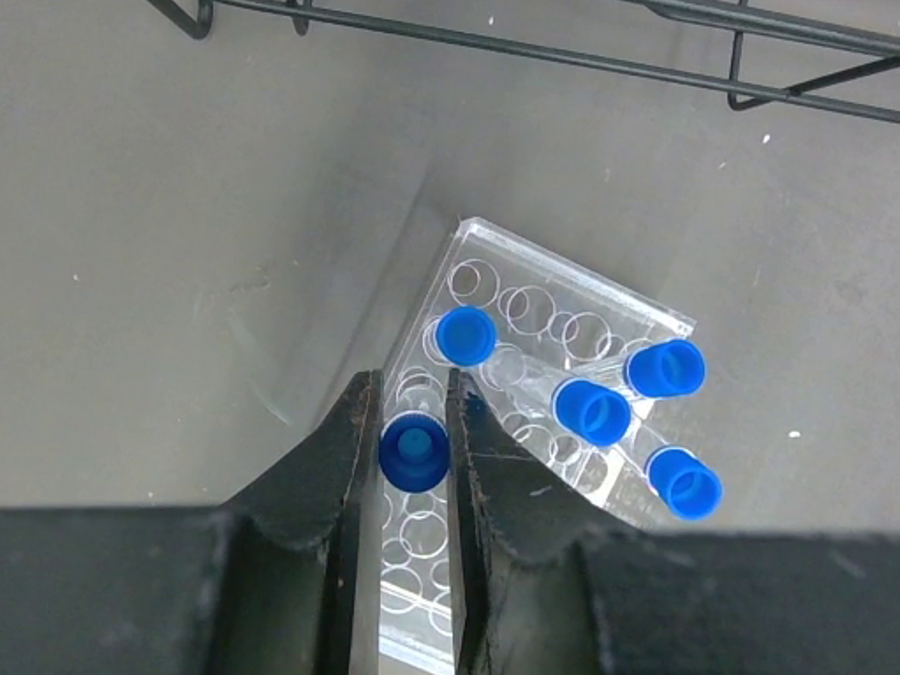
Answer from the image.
Suppose the arm on whichever side of the frame is closer handles the blue cap at pixel (668, 370). Is that the left-side arm?
no

To centre the blue cap at pixel (668, 370) by extending the frame, which side should I extend, right or left?
right

